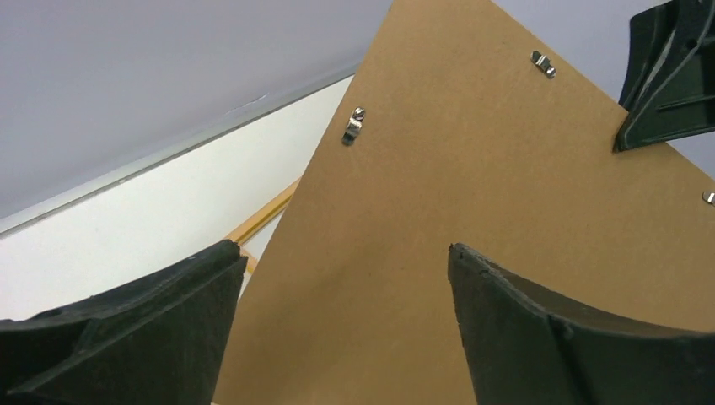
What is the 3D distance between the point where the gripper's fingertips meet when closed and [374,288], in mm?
94

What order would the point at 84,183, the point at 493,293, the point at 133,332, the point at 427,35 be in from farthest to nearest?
the point at 84,183 → the point at 427,35 → the point at 493,293 → the point at 133,332

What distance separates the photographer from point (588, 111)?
25.3 centimetres

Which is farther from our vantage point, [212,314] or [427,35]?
[427,35]

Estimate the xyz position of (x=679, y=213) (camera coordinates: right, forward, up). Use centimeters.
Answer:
(26.2, 29.2, -0.5)

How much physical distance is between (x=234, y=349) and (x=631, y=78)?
0.343m

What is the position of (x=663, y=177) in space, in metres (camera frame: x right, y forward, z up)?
(0.240, 0.281, 0.023)

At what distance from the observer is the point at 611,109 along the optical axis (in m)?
0.257

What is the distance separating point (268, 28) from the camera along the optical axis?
62.7 centimetres

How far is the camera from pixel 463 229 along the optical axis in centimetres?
24.5

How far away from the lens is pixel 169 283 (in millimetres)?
97

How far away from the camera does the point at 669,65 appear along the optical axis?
0.254 metres

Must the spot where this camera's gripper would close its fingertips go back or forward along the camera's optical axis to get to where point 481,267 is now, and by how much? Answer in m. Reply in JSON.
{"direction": "back", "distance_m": 0.037}

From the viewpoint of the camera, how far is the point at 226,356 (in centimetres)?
21.4

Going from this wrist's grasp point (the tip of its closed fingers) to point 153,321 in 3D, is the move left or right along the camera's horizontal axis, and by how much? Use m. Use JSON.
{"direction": "left", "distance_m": 0.043}

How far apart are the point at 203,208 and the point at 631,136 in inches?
21.91

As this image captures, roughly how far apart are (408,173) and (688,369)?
0.188 meters

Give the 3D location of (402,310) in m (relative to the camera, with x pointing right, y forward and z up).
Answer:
(0.031, 0.244, -0.069)

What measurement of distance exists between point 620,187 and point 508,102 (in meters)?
0.118

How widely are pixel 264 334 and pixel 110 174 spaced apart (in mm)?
522

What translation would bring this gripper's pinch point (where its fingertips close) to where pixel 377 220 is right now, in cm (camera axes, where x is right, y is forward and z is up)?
(1.9, 7.8, 0.9)

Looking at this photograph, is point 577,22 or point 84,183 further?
point 577,22

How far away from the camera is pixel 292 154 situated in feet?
2.272

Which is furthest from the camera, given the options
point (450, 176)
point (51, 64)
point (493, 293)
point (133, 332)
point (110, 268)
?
point (110, 268)

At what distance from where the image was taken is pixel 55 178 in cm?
53.9

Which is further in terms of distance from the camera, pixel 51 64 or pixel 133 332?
pixel 51 64

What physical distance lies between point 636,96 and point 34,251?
0.705 m
